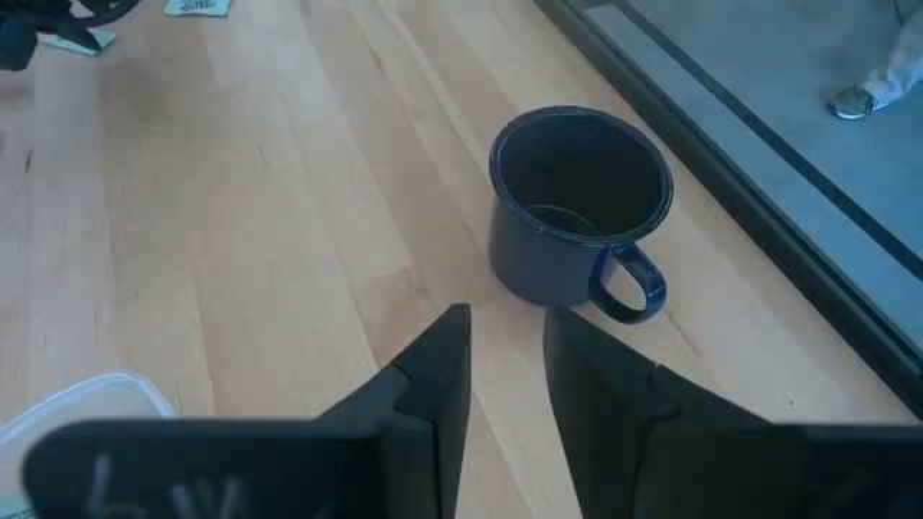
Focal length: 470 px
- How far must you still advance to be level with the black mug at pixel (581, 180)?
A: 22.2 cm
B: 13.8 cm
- A: 22.2 cm
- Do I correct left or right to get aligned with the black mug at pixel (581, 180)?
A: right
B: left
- A: right
